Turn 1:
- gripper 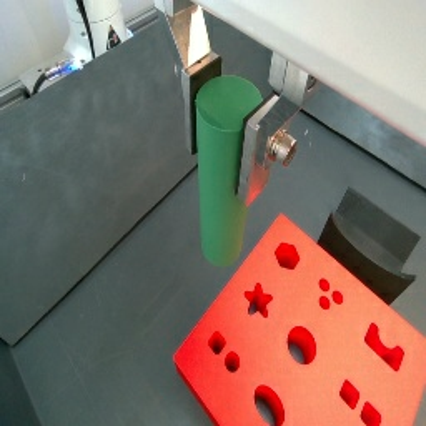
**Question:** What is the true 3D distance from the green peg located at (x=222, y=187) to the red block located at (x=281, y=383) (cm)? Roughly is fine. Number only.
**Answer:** 24

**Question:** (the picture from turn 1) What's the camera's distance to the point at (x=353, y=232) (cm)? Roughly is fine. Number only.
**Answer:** 45

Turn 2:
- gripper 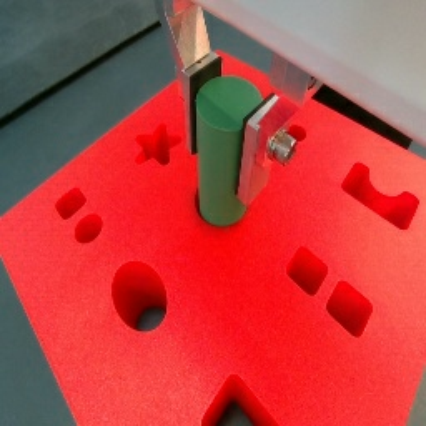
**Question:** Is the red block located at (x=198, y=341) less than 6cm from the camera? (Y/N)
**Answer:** N

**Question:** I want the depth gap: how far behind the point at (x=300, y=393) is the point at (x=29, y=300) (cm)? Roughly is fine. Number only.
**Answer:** 3

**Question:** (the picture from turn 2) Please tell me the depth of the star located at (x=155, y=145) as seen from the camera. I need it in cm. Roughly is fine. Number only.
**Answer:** 21

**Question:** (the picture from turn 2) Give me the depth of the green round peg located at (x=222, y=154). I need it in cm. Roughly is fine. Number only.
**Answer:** 12

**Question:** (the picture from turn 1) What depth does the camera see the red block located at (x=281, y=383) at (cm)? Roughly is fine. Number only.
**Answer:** 30

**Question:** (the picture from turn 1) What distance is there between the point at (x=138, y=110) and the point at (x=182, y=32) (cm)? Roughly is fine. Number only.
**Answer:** 36

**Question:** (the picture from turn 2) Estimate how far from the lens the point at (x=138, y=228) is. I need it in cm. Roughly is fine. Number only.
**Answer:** 16

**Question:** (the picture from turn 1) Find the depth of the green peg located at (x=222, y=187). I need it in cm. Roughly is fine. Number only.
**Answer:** 14

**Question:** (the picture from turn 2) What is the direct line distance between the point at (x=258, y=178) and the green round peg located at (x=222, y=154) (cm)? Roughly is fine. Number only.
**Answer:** 2

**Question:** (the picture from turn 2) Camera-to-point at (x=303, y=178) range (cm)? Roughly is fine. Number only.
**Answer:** 18

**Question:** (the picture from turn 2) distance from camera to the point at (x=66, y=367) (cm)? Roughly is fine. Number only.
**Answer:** 13

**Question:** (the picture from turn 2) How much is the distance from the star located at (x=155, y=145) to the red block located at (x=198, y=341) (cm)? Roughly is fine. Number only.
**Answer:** 13

